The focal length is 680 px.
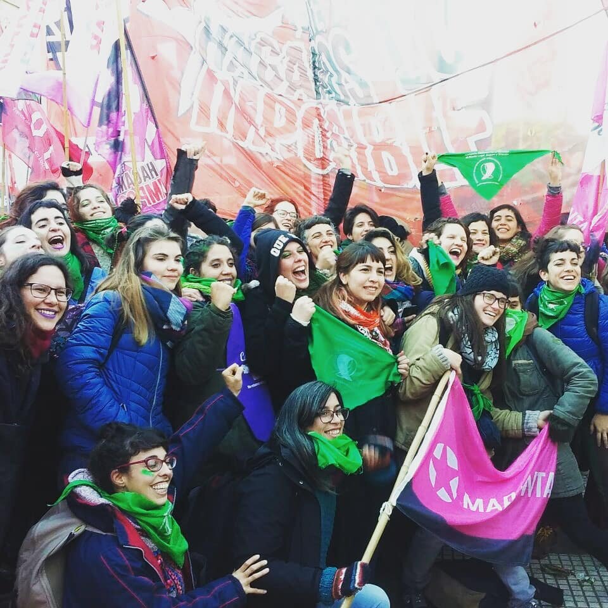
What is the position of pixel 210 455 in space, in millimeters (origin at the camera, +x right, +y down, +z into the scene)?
(-429, 693, 3104)

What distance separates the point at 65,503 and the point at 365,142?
4.78m

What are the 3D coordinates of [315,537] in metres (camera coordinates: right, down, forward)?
(0.05, 0.98, 2.83)

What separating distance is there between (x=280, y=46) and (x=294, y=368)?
14.1 feet

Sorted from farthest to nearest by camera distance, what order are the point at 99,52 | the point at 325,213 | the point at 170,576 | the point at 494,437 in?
the point at 99,52 → the point at 325,213 → the point at 494,437 → the point at 170,576

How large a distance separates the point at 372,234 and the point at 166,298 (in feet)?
5.52

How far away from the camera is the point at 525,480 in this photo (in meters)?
3.55

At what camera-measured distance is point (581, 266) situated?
4809mm

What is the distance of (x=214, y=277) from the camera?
357 cm

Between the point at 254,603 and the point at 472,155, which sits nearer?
the point at 254,603

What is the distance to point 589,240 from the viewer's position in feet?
16.6

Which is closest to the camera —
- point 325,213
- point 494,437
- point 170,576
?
point 170,576

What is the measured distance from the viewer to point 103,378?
2.84m

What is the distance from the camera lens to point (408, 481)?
3.03 m

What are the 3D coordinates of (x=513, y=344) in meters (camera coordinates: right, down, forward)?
(1.19, 0.23, 3.84)

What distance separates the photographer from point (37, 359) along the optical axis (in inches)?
102

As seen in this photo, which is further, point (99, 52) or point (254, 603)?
point (99, 52)

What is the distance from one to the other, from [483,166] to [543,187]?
759 millimetres

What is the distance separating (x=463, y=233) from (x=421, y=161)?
1.87 meters

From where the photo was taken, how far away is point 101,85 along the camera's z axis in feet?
21.1

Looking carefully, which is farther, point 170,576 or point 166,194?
point 166,194

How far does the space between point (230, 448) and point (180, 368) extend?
477 mm

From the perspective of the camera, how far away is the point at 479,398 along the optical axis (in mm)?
3633
